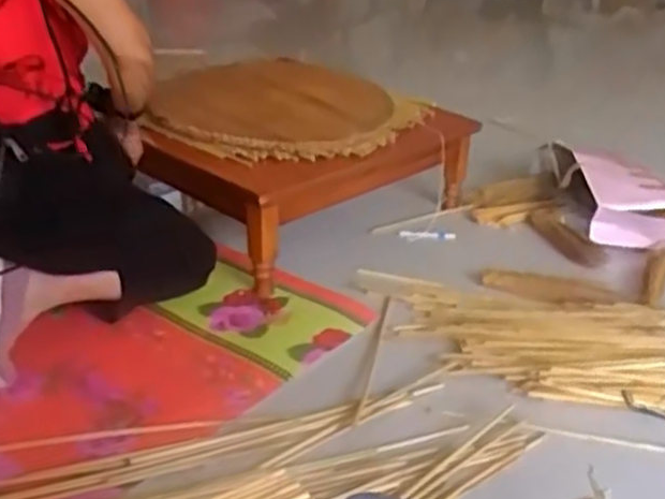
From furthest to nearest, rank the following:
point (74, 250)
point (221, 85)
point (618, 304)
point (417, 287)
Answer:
point (221, 85) > point (417, 287) > point (618, 304) > point (74, 250)

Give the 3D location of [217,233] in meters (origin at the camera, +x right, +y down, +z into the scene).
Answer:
(-0.302, -0.042, 2.222)

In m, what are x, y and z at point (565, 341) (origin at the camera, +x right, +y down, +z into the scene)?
(0.425, 0.168, 1.453)

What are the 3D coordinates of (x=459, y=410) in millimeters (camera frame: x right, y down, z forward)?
(212, 268, 1345)

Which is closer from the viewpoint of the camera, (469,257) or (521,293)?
(521,293)

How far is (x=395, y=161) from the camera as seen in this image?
1.791m

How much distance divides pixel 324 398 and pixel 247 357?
198mm

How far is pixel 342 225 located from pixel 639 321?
0.848 metres

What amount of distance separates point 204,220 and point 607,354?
1.167 m

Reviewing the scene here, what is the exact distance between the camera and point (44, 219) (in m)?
1.301

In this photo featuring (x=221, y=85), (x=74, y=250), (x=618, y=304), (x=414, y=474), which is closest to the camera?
(x=414, y=474)

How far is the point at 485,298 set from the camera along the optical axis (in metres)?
1.665

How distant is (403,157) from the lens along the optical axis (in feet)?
6.088

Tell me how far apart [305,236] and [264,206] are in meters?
0.536

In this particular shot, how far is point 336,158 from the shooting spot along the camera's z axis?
5.682 feet

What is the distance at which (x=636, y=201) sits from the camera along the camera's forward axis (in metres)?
1.847

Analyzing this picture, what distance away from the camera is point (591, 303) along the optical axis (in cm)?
158.6

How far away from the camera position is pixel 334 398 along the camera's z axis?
1.371 m

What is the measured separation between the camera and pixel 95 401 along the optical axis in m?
1.357

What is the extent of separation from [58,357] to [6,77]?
497 millimetres

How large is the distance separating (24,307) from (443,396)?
69.1cm

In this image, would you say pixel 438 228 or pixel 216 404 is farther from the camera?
pixel 438 228
